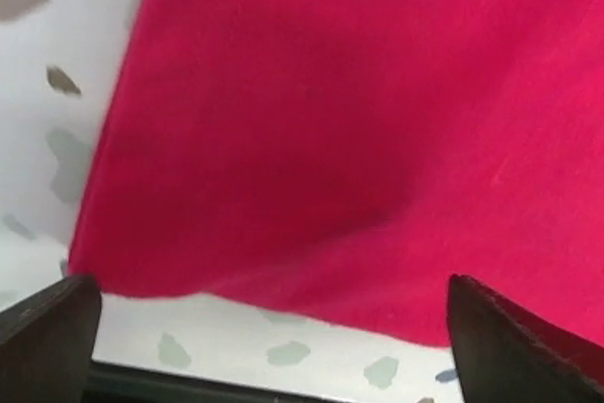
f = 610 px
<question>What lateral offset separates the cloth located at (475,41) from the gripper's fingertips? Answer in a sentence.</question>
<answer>To be in line with the cloth, the fingertips should slide 5.0 centimetres to the right.</answer>
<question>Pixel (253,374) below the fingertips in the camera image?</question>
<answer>Yes.</answer>
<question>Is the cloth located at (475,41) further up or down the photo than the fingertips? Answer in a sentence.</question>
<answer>In the photo, the cloth located at (475,41) appears further up.</answer>
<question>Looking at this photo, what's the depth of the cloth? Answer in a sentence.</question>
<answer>The cloth appears at a camera distance of 14.8 centimetres.</answer>
